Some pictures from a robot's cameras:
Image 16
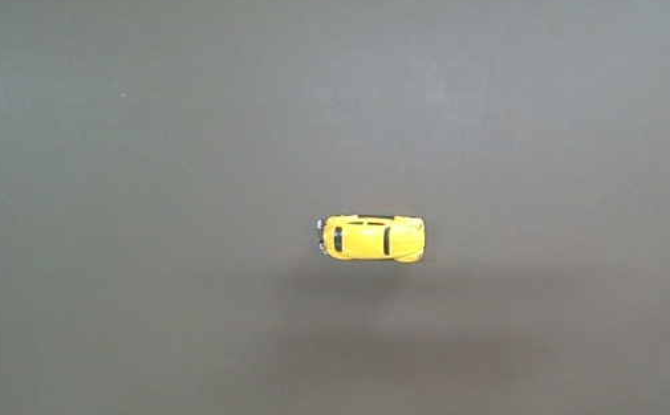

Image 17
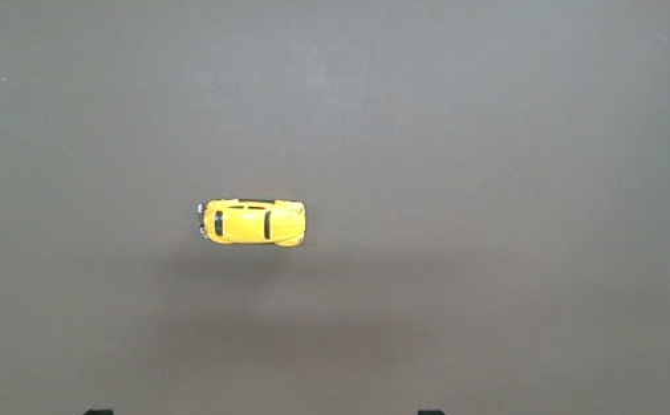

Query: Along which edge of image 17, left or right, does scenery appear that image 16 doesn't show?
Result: right
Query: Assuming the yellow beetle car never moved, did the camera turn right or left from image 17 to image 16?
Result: left
